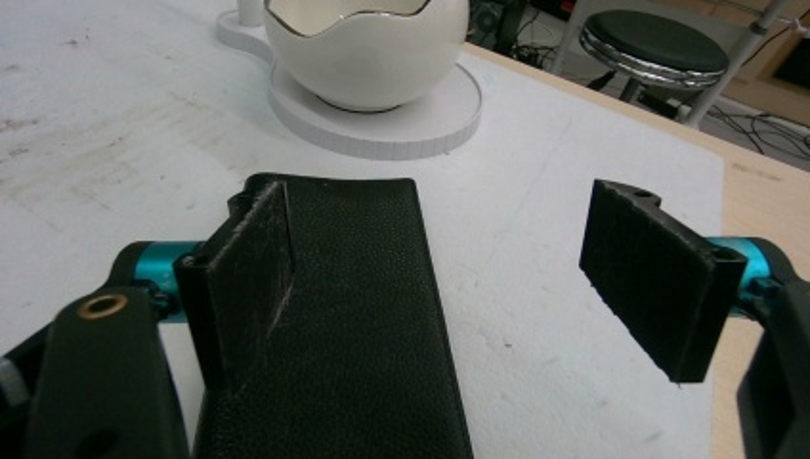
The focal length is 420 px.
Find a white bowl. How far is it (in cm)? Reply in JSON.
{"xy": [367, 52], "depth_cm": 23.3}
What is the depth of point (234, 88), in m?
0.32
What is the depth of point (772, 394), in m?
0.07
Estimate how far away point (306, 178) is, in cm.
23.7
